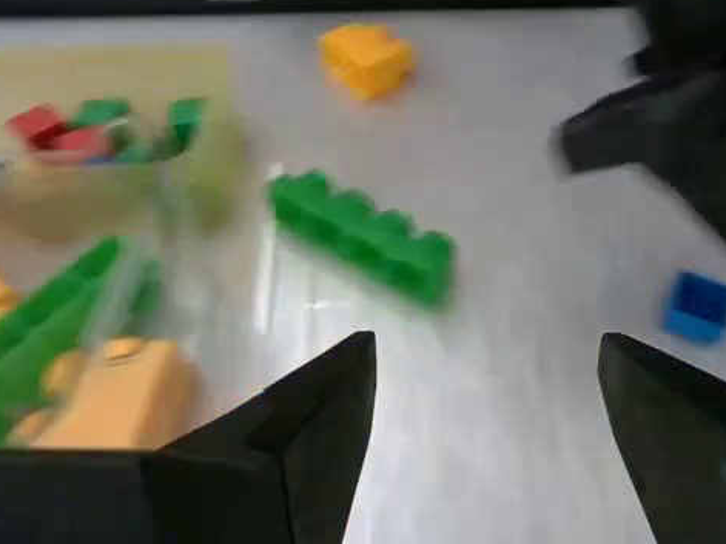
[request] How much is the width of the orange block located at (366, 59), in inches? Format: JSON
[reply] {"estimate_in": 3.1}
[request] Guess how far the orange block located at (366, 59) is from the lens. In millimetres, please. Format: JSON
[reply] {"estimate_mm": 404}
